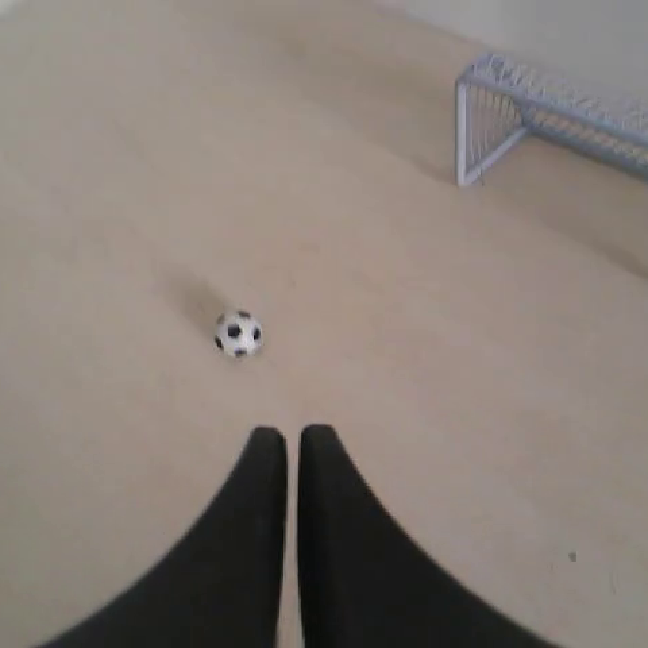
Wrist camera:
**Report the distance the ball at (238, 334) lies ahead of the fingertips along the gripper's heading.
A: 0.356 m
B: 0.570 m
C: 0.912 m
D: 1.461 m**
A: 0.356 m

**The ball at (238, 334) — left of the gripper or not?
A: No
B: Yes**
B: Yes

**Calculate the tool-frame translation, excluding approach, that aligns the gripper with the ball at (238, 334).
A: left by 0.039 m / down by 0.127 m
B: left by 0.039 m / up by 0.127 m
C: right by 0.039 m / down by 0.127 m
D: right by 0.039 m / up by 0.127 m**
A: left by 0.039 m / down by 0.127 m

